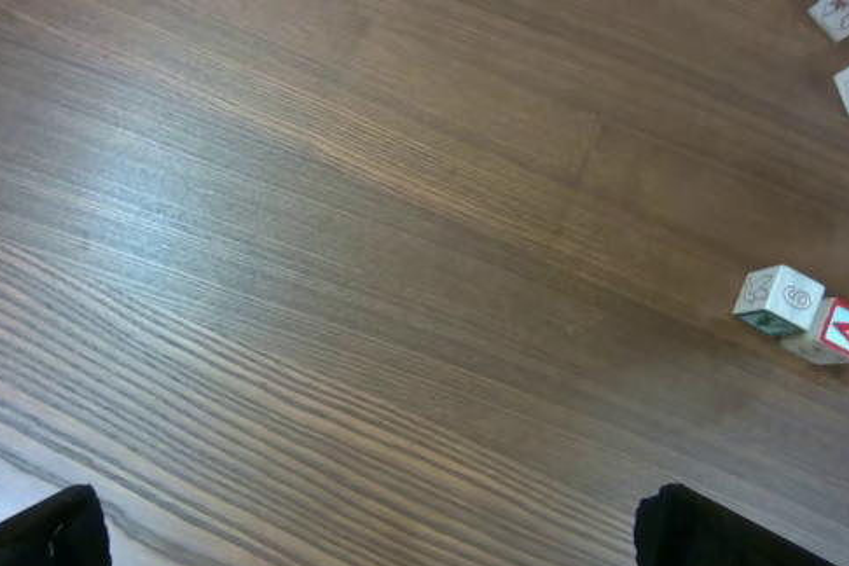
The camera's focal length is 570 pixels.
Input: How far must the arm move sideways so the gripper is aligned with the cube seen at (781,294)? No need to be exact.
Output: Right: 9 inches.
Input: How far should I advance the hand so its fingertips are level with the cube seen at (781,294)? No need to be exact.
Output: 9 inches.
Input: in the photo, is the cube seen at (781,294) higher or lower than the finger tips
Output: Higher.
